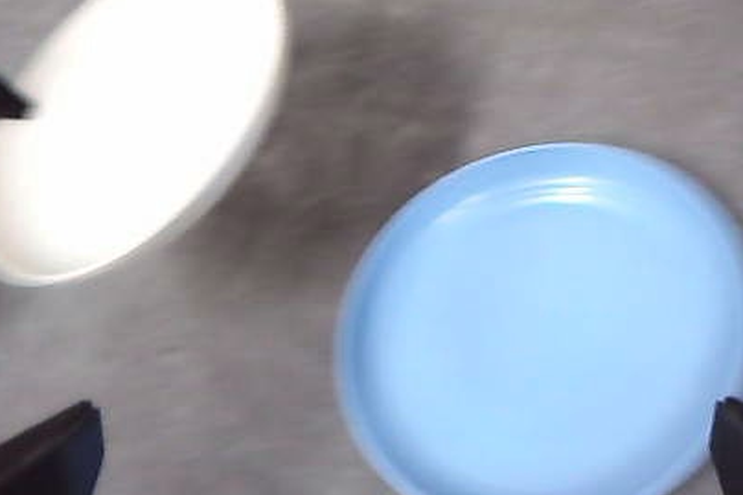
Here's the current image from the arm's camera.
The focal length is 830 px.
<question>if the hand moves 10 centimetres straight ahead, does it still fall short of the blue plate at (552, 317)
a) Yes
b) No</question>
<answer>a)</answer>
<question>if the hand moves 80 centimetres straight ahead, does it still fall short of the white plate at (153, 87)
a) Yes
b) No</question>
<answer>b)</answer>
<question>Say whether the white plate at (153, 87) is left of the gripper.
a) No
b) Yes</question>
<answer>b)</answer>
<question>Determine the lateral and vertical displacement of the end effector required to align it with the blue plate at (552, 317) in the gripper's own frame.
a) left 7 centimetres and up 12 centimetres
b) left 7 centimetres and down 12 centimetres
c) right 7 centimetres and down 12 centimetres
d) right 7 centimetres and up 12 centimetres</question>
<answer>c)</answer>
